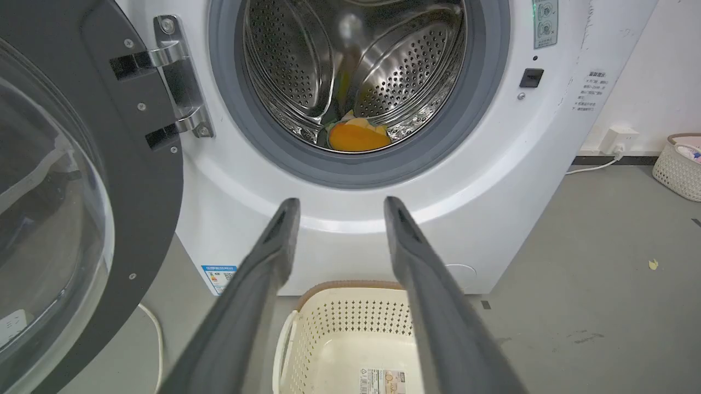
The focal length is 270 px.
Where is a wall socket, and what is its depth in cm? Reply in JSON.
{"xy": [621, 135], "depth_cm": 89.6}
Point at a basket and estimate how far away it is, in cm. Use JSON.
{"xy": [346, 353], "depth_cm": 51.2}
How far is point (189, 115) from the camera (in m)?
0.317
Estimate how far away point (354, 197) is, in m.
0.425
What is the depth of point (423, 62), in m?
0.643
